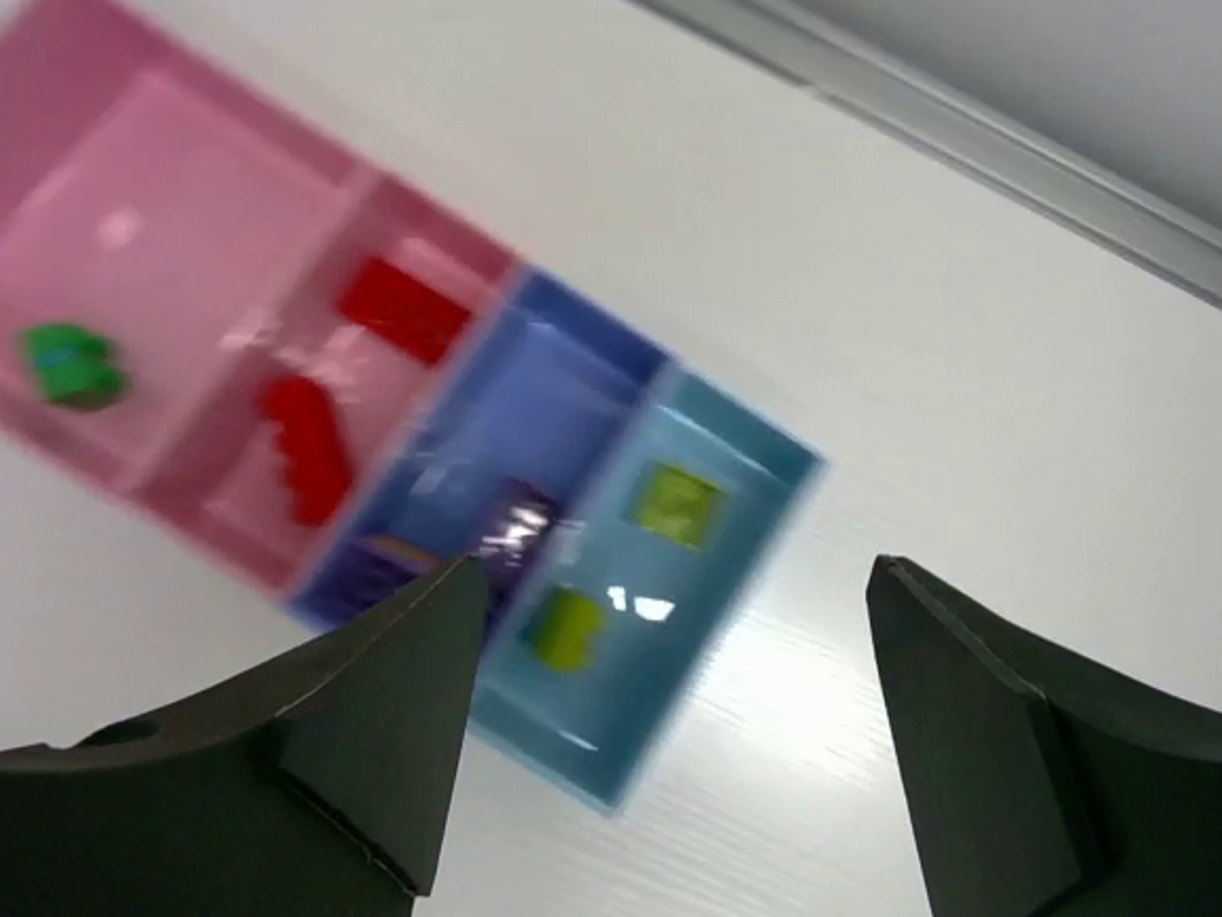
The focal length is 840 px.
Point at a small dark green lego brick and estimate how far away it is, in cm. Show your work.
Location: (73, 368)
Endpoints: (58, 324), (92, 408)
Size in the image = sqrt((92 - 58)**2 + (408 - 324)**2) = 91 px
Actual size ~ 3.8 cm
Depth = focal length * actual size / size in the image = 840 * 3.8 / 91 = 35.1 cm
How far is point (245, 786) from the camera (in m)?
0.067
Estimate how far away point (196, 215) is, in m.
0.391
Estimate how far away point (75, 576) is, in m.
0.363
